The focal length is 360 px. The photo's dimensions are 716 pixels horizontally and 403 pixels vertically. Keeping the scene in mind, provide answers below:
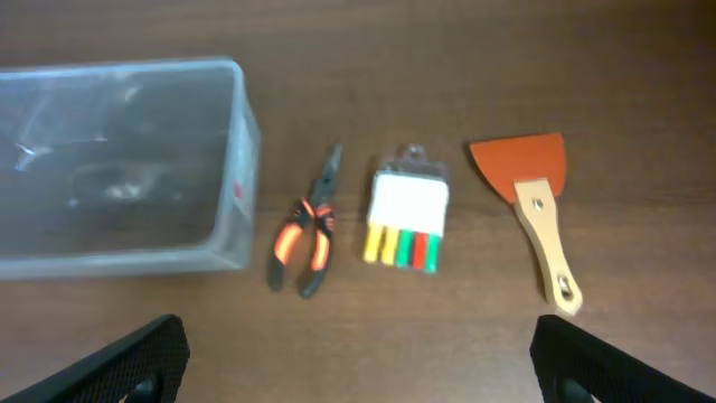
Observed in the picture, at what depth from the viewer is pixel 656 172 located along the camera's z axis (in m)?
0.38

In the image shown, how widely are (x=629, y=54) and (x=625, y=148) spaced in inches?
5.39

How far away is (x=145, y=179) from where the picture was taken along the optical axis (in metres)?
0.40

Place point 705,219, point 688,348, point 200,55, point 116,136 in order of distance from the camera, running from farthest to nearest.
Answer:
point 200,55, point 116,136, point 705,219, point 688,348

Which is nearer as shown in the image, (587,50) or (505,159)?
(505,159)

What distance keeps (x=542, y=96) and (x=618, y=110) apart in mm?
83

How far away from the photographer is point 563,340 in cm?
8.1

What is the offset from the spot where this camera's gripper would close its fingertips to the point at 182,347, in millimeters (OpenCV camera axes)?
(-45, 4, 0)

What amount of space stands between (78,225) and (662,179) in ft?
2.02

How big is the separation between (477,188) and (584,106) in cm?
16.8

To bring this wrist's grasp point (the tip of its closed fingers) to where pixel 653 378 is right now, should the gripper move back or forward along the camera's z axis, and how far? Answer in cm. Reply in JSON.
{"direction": "back", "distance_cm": 3.4}

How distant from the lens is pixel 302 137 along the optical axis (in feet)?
1.36

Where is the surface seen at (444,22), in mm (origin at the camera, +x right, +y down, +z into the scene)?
(117, -231, 471)

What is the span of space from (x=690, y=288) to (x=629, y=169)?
0.12 metres

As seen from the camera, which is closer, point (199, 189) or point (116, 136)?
point (199, 189)

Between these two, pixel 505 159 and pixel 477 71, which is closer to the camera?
pixel 505 159

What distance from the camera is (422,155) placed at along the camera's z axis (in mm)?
395

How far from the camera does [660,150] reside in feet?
1.26

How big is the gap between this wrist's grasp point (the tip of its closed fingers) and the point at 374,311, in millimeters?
252

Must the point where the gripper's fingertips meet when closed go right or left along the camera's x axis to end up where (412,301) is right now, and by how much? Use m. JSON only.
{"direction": "right", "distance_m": 0.054}

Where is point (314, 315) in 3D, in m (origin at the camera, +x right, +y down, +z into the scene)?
(-0.037, 0.107, 0.338)

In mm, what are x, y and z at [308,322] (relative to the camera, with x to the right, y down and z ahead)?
(-43, 114, 335)

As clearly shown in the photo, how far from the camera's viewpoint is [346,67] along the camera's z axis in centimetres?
45.0

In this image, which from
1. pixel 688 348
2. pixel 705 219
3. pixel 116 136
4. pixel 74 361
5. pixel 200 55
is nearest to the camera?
pixel 688 348

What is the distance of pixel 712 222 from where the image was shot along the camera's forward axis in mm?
353

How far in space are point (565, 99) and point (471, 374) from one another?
32.1 cm

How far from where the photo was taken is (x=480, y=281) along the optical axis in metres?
0.34
